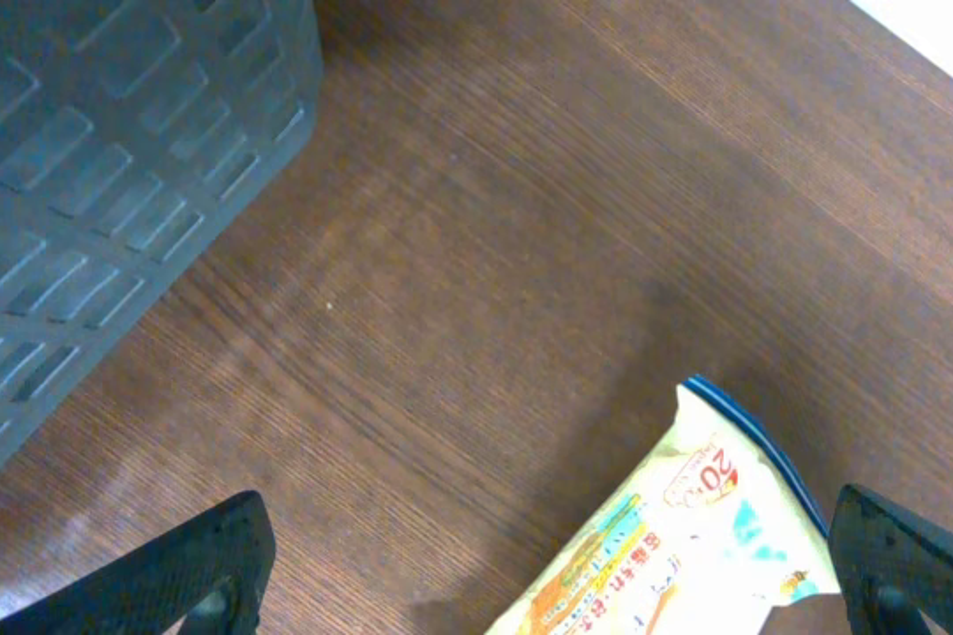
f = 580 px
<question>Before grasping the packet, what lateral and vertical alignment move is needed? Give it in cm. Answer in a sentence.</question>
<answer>Move the gripper 6.7 centimeters to the right and 14.5 centimeters down.</answer>
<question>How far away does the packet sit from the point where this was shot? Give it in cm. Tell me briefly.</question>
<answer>26.9 centimeters from the camera.</answer>
